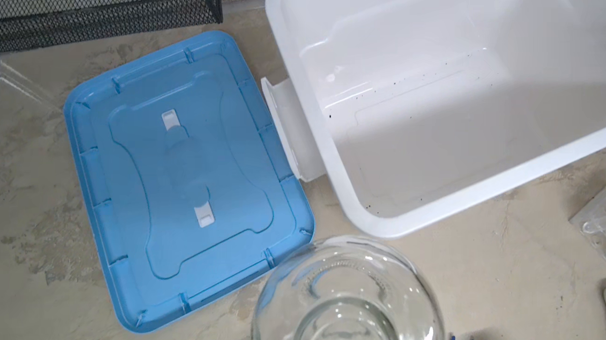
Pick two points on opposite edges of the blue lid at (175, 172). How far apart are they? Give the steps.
Real size ≈ 33.5 cm
Opposite edges: (129, 63), (227, 293)
Size in pixels = √((227 - 129)² + (293 - 63)²) = 250 px
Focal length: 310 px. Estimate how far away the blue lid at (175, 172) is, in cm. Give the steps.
Depth = focal length × real size / size in pixels = 310 × 33.5 / 250 = 41.5 cm
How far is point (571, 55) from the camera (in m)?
0.338
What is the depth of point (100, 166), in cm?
40.7
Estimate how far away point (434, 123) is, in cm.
42.8
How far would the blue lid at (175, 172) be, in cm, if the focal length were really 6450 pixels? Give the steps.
Depth = focal length × real size / size in pixels = 6450 × 33.5 / 250 = 864.3 cm
